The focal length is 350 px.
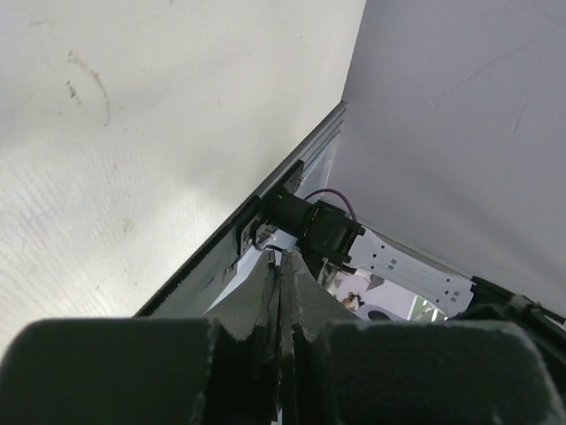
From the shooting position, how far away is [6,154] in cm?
16.3

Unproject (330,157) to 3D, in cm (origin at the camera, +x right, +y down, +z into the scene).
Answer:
(10.6, -13.3, 79.2)

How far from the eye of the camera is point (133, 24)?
7.71 inches

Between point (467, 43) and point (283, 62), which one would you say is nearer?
point (283, 62)

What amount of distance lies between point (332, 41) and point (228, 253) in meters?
0.35

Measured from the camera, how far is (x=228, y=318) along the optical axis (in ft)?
0.25

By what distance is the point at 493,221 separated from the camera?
2.365ft

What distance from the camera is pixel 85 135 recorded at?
19.9cm

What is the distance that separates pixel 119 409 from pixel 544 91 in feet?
2.29

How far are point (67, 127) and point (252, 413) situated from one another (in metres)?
0.19

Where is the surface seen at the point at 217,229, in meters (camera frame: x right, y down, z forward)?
(-0.086, 0.018, 0.450)

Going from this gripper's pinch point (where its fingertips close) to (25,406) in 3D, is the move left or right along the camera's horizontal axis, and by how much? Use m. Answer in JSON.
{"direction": "left", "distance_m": 0.022}

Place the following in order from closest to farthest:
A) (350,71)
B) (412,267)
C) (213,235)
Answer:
1. (213,235)
2. (412,267)
3. (350,71)

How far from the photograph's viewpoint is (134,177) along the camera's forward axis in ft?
0.83

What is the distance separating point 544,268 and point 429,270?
1.360ft

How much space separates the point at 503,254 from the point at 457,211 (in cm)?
14.5

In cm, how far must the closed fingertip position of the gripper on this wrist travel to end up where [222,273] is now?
38.5

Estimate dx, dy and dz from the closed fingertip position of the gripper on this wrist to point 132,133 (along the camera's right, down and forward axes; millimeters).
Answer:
(-102, -73, 81)

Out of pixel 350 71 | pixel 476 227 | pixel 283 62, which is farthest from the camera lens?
pixel 476 227

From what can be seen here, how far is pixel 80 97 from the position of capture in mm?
185

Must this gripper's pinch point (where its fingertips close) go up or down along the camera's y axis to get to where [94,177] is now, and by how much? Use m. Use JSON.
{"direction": "up", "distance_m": 0.042}

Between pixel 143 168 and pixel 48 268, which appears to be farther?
pixel 143 168

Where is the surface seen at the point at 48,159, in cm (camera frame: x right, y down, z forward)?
(-12.6, -3.0, 18.4)

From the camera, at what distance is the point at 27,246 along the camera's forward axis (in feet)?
0.64

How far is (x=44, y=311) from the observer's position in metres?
0.23

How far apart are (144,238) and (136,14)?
172 mm
